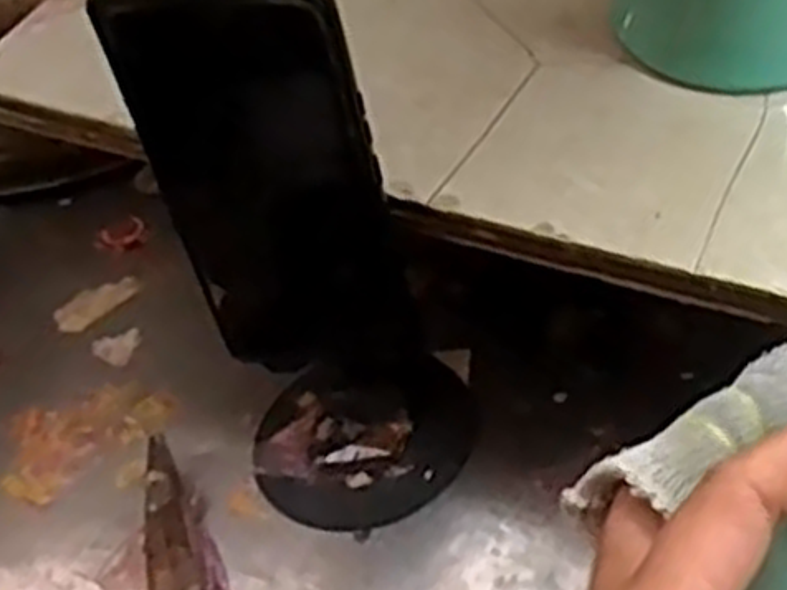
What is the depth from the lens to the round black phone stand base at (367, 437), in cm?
49.2
